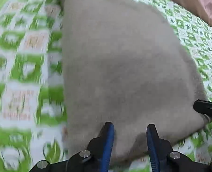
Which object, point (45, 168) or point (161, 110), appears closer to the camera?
point (45, 168)

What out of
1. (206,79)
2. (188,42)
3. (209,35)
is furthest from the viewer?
(209,35)

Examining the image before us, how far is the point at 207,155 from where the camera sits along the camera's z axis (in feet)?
0.553

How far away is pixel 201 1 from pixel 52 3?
69.7 cm

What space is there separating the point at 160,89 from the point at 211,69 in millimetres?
303

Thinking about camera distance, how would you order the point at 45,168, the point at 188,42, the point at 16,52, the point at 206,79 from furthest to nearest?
the point at 188,42, the point at 206,79, the point at 16,52, the point at 45,168

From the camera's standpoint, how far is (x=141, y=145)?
0.123 metres

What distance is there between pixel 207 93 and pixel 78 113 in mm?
287

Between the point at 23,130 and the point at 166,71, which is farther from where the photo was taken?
the point at 166,71

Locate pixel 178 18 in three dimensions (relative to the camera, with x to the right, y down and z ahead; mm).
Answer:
(261, -262, 449)

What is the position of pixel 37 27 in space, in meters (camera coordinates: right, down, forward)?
(-0.111, -0.091, 0.196)

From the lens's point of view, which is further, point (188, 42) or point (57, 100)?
point (188, 42)

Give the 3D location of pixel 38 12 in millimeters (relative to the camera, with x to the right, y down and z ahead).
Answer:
(-127, -131, 217)

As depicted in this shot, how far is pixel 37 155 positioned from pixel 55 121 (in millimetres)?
37

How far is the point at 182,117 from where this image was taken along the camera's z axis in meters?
0.162

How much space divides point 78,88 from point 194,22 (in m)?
0.681

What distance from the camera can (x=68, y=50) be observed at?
0.134 meters

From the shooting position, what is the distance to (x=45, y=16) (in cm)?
21.7

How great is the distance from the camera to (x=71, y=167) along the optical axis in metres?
0.069

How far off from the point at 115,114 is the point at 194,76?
6.77 inches

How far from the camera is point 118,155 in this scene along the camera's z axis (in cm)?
11.6

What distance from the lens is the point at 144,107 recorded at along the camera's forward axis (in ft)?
0.459

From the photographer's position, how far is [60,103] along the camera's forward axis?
14.2cm
